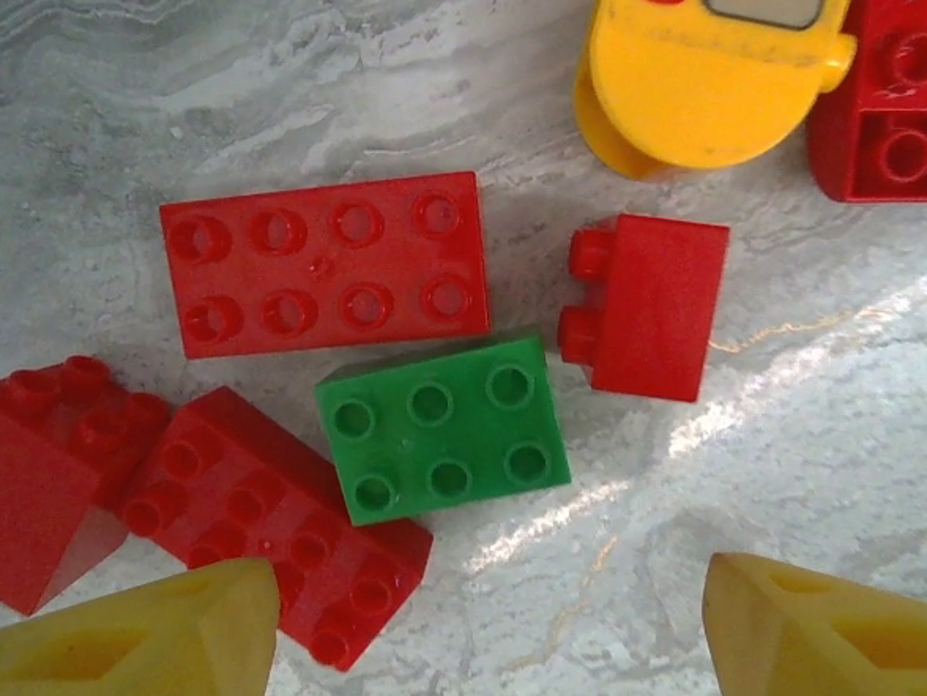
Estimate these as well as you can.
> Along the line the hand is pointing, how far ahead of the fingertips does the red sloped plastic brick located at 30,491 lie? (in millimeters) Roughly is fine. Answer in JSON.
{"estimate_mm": 29}
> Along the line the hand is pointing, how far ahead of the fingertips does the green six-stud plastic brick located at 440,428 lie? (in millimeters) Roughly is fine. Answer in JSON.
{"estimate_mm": 38}
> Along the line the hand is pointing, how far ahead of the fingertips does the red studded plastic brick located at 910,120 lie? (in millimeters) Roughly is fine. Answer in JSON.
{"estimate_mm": 53}
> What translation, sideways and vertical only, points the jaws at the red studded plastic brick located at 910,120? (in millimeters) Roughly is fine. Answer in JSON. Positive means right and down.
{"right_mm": 78, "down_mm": -62}
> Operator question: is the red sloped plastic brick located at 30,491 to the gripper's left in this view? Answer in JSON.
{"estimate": true}
